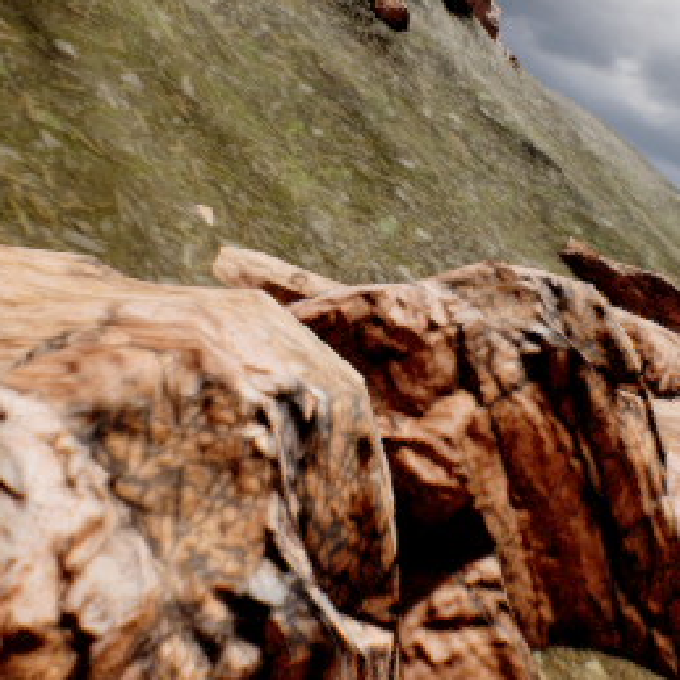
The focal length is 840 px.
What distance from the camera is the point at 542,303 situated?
2876cm

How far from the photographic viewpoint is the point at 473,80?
6677cm

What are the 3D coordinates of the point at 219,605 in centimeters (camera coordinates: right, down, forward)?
(-166, 360, 1317)

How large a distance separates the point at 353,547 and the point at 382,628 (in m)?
1.62

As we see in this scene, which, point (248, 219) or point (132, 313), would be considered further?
point (248, 219)

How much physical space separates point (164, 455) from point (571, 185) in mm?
55188

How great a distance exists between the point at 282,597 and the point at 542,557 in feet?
44.2

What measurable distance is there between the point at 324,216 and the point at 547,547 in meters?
16.8

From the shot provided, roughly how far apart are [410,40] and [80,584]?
5801 centimetres

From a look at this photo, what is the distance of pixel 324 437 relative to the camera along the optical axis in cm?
1676

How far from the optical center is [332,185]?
3934 centimetres

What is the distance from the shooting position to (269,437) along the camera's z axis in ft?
49.1

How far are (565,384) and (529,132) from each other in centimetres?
4592

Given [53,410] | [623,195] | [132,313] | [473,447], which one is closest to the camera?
[53,410]

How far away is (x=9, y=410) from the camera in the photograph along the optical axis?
1328cm

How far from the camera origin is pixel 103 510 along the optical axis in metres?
12.6

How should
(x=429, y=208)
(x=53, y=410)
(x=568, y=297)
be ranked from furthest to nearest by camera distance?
(x=429, y=208), (x=568, y=297), (x=53, y=410)

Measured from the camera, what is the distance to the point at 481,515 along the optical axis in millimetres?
23803

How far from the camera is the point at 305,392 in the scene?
16563 millimetres

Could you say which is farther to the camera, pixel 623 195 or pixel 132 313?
pixel 623 195

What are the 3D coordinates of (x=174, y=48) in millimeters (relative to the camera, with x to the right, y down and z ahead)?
(-7358, -13181, 36416)

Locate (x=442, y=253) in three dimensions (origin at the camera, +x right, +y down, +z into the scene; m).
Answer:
(5.08, -4.49, 40.69)
